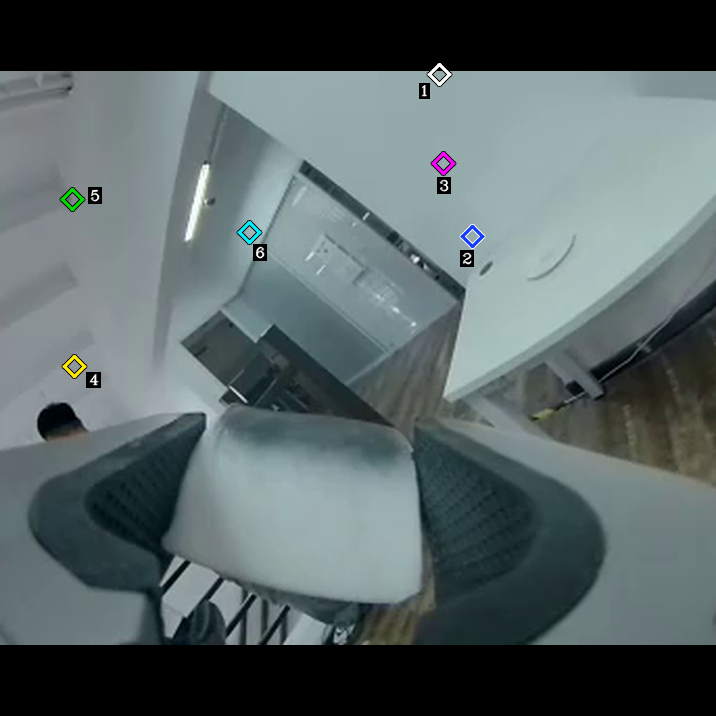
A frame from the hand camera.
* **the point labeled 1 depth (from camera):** 0.69 metres
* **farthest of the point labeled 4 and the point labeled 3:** the point labeled 4
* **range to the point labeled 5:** 1.72 metres
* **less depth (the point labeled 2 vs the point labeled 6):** the point labeled 2
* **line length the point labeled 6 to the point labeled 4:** 3.29 metres
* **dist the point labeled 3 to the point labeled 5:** 2.86 metres
